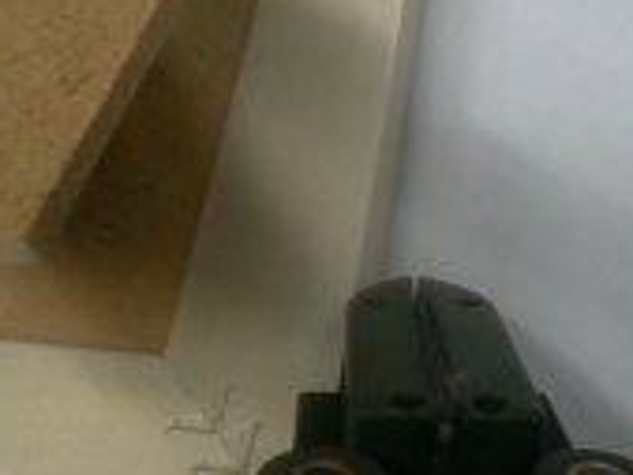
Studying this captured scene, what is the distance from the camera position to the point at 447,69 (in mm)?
172

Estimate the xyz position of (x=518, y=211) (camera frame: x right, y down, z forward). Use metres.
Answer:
(0.038, -0.005, 0.154)

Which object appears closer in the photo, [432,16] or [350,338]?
[350,338]

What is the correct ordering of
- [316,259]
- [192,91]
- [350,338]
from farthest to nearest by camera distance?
[192,91] > [316,259] > [350,338]

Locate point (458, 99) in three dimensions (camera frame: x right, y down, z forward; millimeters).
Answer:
(29, -28, 168)

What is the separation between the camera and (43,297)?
0.503 ft

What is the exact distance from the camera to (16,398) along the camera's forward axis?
142mm

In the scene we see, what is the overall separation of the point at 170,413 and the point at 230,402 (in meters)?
0.010

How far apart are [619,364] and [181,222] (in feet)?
0.274

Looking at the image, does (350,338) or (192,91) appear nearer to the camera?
(350,338)

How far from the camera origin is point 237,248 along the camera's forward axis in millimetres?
149

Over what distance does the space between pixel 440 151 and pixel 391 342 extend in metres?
0.080

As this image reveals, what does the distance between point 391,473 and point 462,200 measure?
89 millimetres

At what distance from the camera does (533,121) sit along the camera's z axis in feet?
0.534

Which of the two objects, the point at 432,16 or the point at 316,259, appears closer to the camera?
the point at 316,259

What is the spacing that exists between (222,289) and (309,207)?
0.071 ft

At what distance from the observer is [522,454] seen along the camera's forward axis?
0.075 metres

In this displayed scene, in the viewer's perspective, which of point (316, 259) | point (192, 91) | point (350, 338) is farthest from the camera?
point (192, 91)

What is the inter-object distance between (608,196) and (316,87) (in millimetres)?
60

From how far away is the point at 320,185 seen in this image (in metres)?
0.151

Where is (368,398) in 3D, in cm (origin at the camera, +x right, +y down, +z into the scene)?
(0.5, 1.6, 7.9)

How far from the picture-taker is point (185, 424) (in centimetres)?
13.0

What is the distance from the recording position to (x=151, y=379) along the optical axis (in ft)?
0.451
